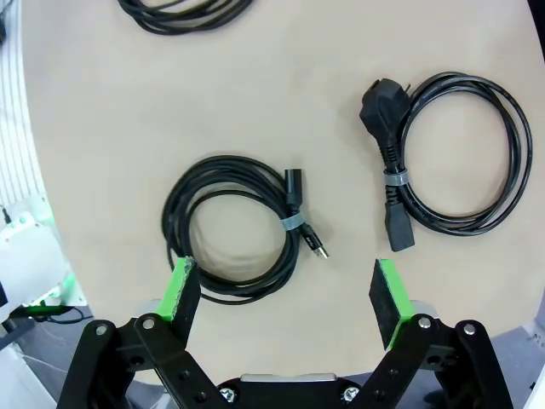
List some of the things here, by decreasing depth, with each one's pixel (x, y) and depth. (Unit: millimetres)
1. coiled black cable: [266, 187], 263 mm
2. coiled black cable: [208, 14], 232 mm
3. coiled black cable: [387, 112], 213 mm

